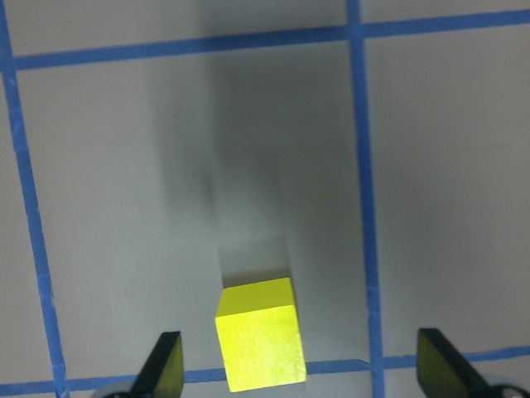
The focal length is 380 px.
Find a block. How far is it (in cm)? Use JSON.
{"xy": [257, 319], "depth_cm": 23.5}
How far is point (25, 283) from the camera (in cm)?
27.9
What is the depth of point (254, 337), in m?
0.237
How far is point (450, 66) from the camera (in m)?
0.260
